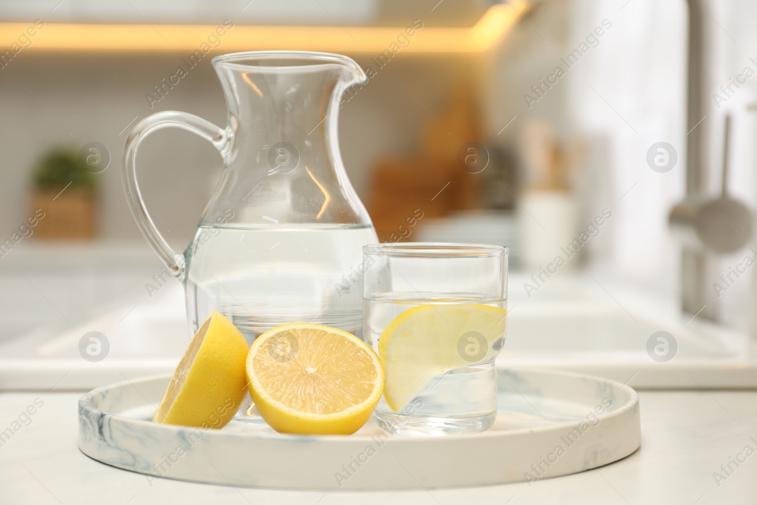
Prompt: Estimate the actual length of the lemon slice in glass at column 435, row 346.
Response: At its longest, the lemon slice in glass at column 435, row 346 measures roughly 6.9 cm.

Prompt: Distance from camera: which is greater, the lemon wedge at column 313, row 378 or the white round tray at column 374, row 456?
Response: Of the lemon wedge at column 313, row 378 and the white round tray at column 374, row 456, the one farther from the camera is the lemon wedge.

Prompt: How wide is the drinking glass at column 435, row 333, so I know how far to open the claw?
Response: For the drinking glass at column 435, row 333, the width is 7.2 cm.

Prompt: Need the white round tray at column 374, row 456's length.
Response: The estimate for the length of the white round tray at column 374, row 456 is 25.6 cm.

Prompt: To pick up the glass jug, how wide is it across?
Response: The true width of the glass jug is 15.5 cm.

